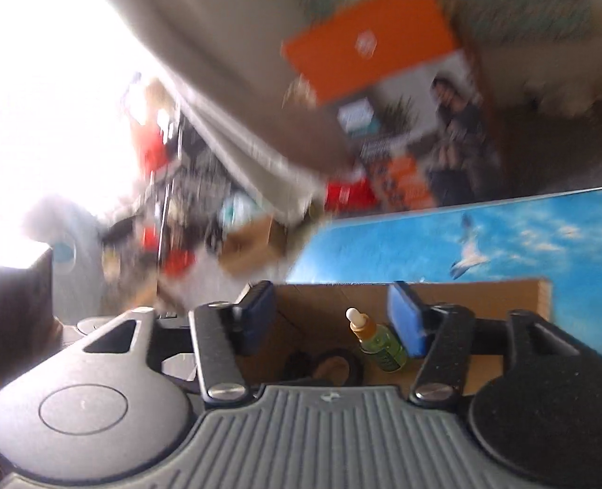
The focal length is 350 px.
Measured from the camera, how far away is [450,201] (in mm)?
1070

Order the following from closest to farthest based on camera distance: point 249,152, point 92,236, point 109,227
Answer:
point 249,152 < point 109,227 < point 92,236

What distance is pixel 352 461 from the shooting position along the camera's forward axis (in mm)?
46

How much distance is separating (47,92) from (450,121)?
2387mm

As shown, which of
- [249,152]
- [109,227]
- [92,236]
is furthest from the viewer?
[92,236]

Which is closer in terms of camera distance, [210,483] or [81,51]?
[210,483]

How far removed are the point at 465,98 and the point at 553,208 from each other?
22.28 inches

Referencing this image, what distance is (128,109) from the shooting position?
2.155 meters

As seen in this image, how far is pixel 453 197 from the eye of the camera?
1057 mm

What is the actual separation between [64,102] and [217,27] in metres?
1.482

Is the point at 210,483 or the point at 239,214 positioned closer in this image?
the point at 210,483

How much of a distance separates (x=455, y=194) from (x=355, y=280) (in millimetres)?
715

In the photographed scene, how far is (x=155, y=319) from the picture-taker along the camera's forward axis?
87 millimetres

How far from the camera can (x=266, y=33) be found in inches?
50.66

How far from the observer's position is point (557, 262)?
1.017 feet

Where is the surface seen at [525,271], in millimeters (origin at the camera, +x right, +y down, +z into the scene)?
(246, 36, 333)

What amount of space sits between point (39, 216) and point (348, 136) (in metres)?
2.023

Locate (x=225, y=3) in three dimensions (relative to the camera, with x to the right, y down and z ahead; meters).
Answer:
(-0.324, -0.934, 1.136)

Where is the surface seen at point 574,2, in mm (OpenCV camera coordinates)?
(1003, -875, 764)

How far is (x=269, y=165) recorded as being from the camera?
57.14 inches

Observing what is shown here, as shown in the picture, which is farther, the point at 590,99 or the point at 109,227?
the point at 109,227

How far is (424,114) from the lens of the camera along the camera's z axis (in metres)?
0.887

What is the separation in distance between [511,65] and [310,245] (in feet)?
4.034
